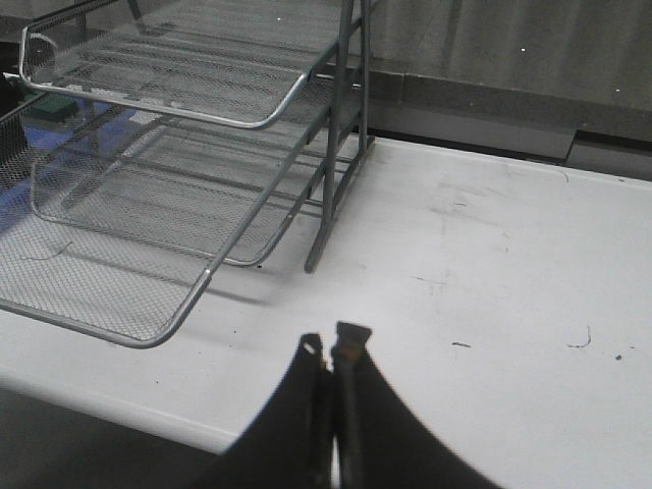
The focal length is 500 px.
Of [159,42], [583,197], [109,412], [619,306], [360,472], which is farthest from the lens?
[583,197]

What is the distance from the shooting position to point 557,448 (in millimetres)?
354

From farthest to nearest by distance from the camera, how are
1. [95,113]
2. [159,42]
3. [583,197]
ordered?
[583,197], [95,113], [159,42]

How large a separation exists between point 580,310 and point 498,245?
0.103m

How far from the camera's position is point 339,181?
578 millimetres

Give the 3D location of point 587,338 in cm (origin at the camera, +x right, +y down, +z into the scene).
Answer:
(22.7, 9.1, 43.5)

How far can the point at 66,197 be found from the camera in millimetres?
516

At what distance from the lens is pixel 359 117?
0.604 meters

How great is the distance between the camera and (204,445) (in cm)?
35.2

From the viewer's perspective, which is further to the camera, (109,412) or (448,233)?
(448,233)

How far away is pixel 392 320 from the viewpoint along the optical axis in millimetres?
442

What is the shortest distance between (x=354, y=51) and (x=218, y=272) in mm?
273

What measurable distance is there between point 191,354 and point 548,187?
467mm

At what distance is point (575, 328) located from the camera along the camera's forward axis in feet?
1.455

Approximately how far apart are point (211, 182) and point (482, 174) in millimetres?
338

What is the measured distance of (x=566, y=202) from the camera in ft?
1.969

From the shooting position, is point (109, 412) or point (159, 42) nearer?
point (109, 412)

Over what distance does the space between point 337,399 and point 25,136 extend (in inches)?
19.91

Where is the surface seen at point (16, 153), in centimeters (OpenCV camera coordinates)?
(-29.3, -7.6, 48.4)

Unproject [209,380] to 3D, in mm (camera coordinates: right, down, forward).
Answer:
(-87, 113, 386)

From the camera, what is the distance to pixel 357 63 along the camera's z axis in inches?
21.61

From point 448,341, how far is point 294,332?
0.428ft

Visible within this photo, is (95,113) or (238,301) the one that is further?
(95,113)
